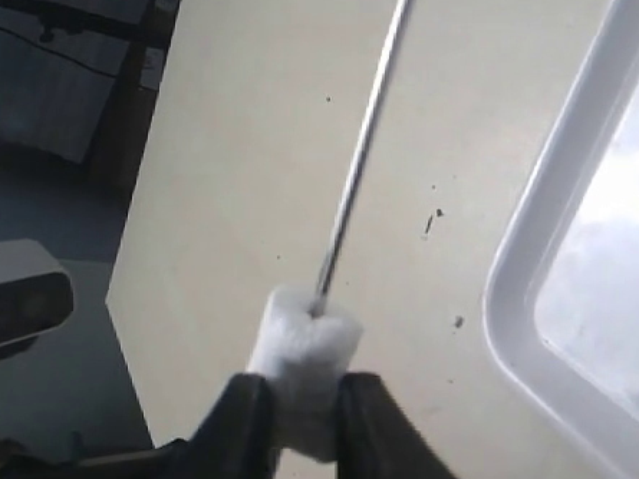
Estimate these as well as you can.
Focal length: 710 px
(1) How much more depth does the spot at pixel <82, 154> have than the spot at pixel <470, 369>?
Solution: 142 centimetres
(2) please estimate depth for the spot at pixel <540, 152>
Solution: 26 centimetres
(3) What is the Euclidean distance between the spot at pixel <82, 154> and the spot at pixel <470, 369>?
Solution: 157 centimetres
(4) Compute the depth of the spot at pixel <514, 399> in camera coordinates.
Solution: 26 centimetres
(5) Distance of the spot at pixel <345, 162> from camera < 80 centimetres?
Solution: yes
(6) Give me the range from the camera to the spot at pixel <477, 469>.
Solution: 27 centimetres
